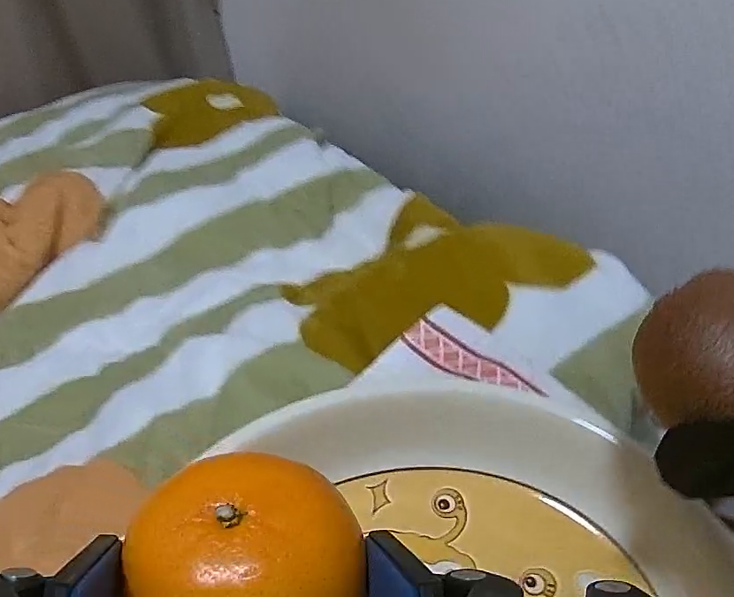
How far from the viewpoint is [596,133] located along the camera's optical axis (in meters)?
0.677

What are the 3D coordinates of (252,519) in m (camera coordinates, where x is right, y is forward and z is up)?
(-0.022, 0.123, -0.043)

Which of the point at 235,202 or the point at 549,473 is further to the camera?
the point at 235,202

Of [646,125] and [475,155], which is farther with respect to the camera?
[475,155]

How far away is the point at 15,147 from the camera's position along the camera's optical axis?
2.832 ft

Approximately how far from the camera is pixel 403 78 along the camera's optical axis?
0.867m

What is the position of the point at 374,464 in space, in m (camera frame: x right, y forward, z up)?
(0.003, 0.223, -0.057)

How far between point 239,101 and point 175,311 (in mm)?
465

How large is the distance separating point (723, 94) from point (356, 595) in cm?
59.2

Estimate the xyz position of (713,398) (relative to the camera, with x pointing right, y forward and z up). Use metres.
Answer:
(0.082, 0.139, -0.020)

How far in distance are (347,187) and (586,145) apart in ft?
0.890

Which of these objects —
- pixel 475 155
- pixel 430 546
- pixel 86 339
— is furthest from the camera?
pixel 475 155

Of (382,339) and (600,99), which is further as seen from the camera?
(600,99)

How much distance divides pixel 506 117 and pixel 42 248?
551 millimetres

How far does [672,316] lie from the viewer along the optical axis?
0.505ft

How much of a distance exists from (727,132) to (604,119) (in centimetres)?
14.5

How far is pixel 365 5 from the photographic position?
2.785 feet

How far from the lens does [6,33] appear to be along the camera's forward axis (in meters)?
1.006

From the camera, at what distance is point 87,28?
1122mm

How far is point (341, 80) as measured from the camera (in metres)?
0.966

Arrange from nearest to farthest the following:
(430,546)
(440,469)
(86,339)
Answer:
1. (430,546)
2. (440,469)
3. (86,339)

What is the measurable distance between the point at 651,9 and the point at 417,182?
0.461 m

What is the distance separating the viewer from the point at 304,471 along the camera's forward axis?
0.140 metres
